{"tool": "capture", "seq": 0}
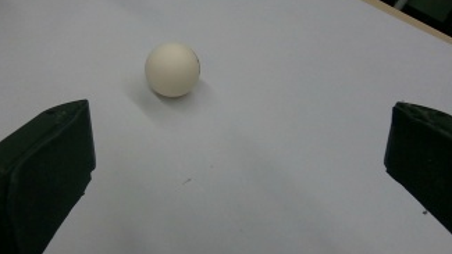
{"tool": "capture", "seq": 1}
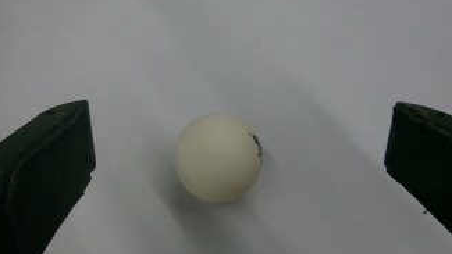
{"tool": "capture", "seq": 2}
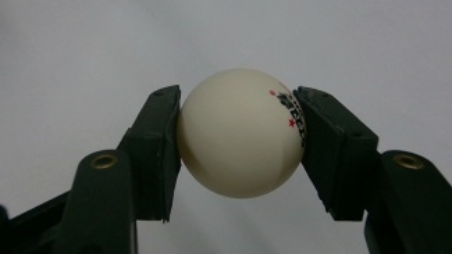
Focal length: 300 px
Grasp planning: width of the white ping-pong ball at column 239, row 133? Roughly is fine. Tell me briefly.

Best guess: 3cm.

